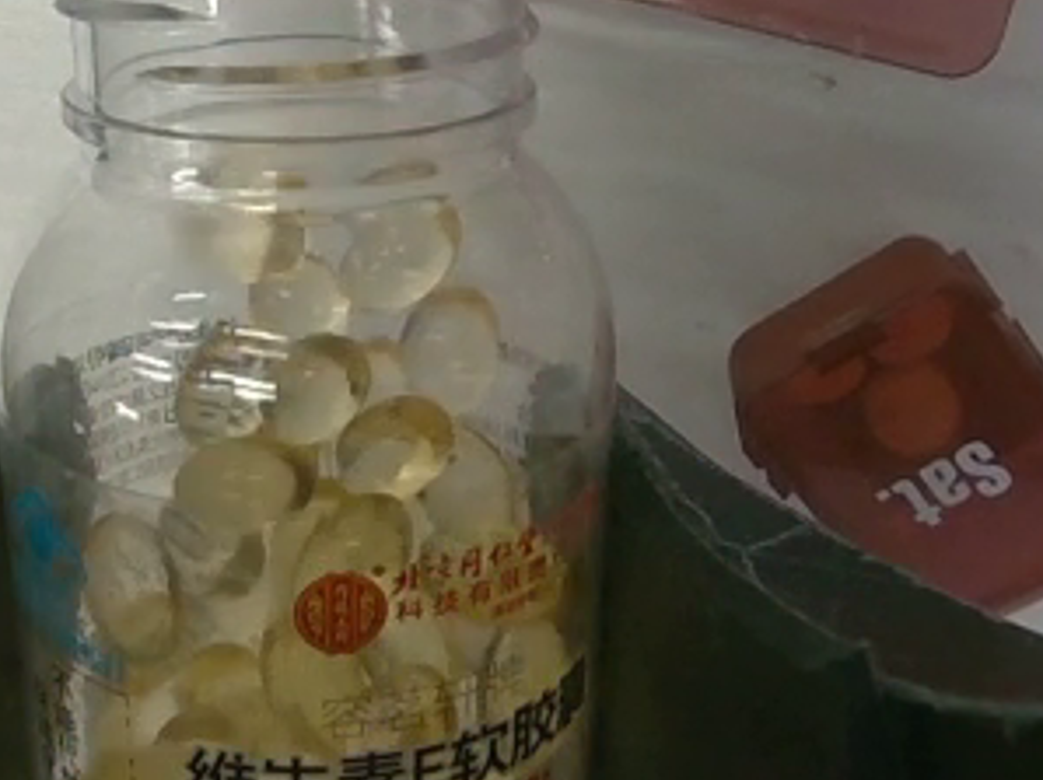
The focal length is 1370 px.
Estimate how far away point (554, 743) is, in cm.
10.7
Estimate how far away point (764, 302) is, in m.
0.160
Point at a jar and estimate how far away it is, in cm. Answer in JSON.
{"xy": [306, 358], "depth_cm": 9.5}
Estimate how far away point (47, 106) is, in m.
0.166
